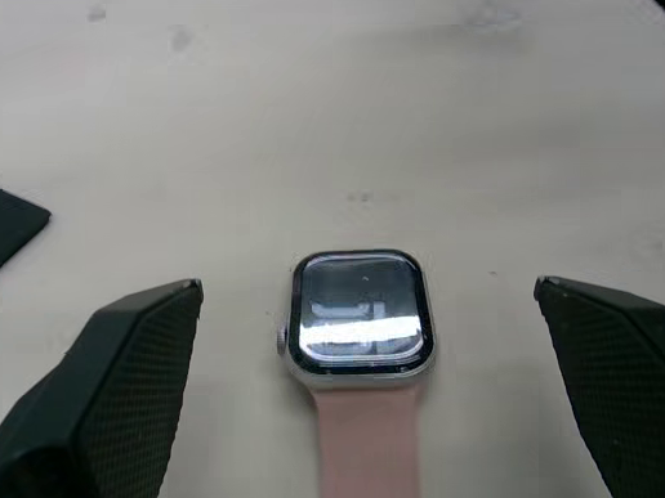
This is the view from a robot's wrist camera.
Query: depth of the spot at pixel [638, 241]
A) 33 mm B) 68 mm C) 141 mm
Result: C)
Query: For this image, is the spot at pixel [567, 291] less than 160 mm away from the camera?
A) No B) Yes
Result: B)
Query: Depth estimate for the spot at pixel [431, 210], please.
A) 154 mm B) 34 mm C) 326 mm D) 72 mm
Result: A)
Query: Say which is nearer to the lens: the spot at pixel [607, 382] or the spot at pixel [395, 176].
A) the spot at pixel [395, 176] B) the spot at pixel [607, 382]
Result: B)
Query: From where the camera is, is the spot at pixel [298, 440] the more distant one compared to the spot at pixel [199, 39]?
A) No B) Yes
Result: A)
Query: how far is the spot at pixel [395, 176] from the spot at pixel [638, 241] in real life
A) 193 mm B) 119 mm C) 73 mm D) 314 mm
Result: C)
